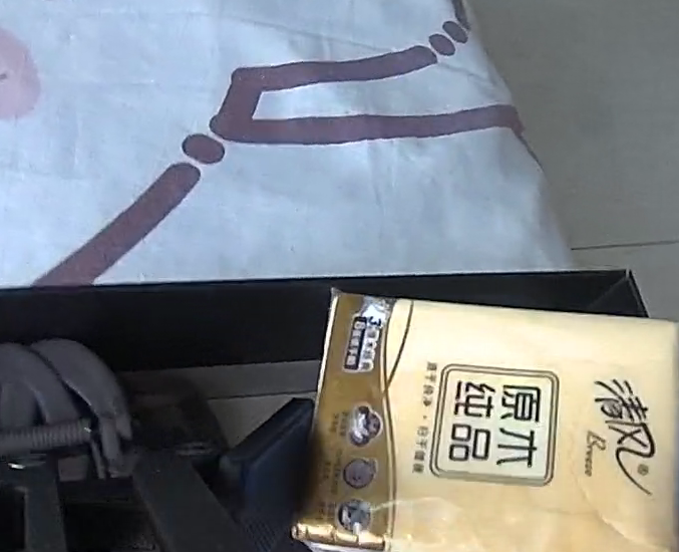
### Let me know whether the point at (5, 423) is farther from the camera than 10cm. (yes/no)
yes

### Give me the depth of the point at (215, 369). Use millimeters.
199

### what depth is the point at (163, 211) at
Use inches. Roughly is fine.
9

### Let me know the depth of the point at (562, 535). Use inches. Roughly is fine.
5

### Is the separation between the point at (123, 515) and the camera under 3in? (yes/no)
no

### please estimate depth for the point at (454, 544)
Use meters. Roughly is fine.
0.12

